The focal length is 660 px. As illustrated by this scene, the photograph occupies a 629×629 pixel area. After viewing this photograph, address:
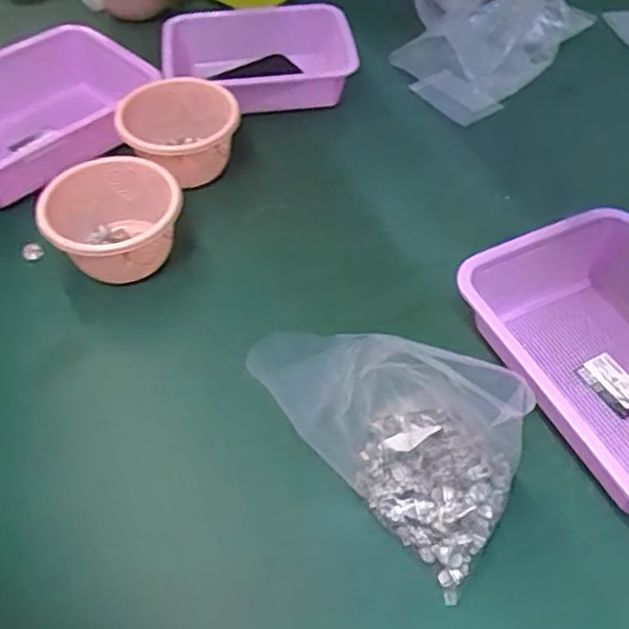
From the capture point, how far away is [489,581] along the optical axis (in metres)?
0.550

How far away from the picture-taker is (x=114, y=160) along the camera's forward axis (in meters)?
0.724

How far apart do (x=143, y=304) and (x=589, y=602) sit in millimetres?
509

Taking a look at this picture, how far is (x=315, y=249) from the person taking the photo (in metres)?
0.759

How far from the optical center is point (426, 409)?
59.6 cm

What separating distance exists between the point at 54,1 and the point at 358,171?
525 mm

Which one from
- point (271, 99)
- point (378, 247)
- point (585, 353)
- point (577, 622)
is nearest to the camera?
point (577, 622)

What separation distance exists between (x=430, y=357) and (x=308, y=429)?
12.6 cm

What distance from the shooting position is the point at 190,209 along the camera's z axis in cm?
75.8

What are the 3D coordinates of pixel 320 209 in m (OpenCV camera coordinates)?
(0.007, -0.125, 0.791)

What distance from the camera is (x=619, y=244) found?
0.713 meters

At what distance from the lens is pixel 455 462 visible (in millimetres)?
577

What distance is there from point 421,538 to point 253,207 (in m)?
0.418

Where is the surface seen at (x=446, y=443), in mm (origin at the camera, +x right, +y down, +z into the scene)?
(117, 114, 587)

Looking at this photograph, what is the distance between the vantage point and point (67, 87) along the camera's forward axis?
34.41 inches

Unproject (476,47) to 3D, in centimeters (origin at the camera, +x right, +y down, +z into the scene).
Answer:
(24.0, -39.5, 98.2)

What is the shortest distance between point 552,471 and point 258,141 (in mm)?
518

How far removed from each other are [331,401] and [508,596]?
22.3 cm

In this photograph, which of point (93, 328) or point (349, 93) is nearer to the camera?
point (93, 328)

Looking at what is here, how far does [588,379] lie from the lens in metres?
0.666

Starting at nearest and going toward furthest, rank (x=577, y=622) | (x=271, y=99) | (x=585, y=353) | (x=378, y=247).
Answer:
1. (x=577, y=622)
2. (x=585, y=353)
3. (x=378, y=247)
4. (x=271, y=99)

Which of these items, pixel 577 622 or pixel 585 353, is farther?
pixel 585 353

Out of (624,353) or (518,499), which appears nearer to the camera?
(518,499)
